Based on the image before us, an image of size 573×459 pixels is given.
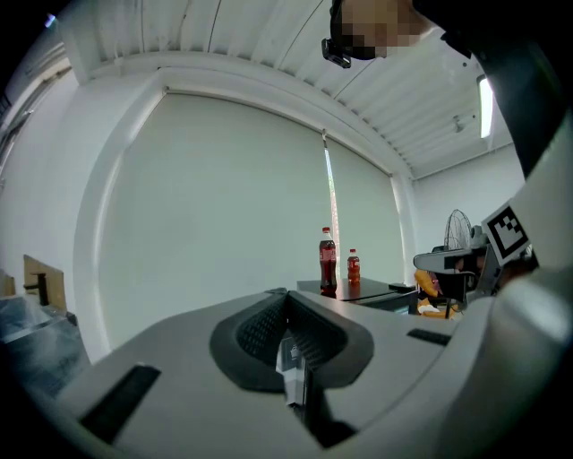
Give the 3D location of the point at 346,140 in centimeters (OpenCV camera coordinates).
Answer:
(75.7, -109.5, 145.4)

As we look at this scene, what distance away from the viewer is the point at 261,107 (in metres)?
1.01

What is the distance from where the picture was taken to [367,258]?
4.299 ft

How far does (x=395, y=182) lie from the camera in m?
2.01

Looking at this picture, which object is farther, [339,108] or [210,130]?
[339,108]

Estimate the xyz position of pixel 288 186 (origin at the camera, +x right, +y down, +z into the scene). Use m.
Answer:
(0.019, -0.304, 1.005)

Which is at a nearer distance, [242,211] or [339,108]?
[242,211]

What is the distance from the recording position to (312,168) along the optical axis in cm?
115.9

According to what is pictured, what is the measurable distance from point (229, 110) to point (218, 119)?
0.520 feet

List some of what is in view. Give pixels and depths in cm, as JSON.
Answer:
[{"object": "bottles", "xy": [328, 260], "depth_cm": 45.3}]

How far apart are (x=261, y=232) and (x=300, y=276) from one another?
418mm

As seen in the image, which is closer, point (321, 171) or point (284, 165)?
point (284, 165)

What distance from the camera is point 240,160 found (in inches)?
33.87

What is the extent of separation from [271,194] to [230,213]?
1.042 ft

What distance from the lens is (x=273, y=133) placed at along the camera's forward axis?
103.2 centimetres

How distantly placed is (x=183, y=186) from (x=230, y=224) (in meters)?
0.37

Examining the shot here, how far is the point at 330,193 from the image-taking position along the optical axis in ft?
3.97

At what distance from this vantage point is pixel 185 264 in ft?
2.05
